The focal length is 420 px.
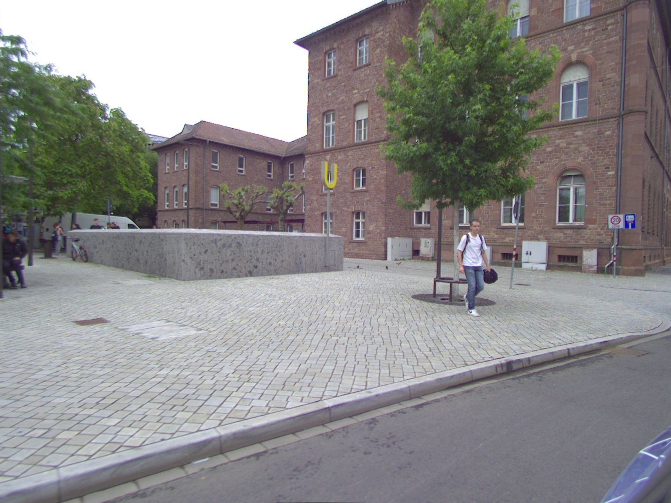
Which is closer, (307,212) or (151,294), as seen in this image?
(151,294)

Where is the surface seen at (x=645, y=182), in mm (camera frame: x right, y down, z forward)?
(16081, -3436, 22323)

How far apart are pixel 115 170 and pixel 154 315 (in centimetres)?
2545

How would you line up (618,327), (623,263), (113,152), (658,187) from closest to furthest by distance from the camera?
(618,327) < (623,263) < (113,152) < (658,187)

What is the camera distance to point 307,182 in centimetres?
2954

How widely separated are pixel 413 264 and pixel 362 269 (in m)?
4.19

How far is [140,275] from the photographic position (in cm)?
1359

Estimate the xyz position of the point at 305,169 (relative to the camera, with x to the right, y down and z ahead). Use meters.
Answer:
(-2.18, -5.65, 29.64)

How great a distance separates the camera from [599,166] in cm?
2044

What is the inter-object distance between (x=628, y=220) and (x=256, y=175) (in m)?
41.3

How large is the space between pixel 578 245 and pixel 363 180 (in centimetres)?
1311

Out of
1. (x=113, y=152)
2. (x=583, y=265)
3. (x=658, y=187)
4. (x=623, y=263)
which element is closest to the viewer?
(x=623, y=263)

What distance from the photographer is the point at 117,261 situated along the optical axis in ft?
51.5

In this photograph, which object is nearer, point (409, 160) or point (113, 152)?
point (409, 160)

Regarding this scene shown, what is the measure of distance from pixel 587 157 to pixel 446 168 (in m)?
15.0

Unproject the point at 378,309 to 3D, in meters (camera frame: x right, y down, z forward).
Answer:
(0.87, 1.14, 8.64)

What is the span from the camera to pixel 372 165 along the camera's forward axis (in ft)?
84.6

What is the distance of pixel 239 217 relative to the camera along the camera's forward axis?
41262 mm

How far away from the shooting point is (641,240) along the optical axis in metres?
22.0

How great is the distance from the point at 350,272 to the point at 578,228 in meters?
12.2

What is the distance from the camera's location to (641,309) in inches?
391

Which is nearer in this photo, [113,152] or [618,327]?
[618,327]

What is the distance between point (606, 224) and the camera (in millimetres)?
20289
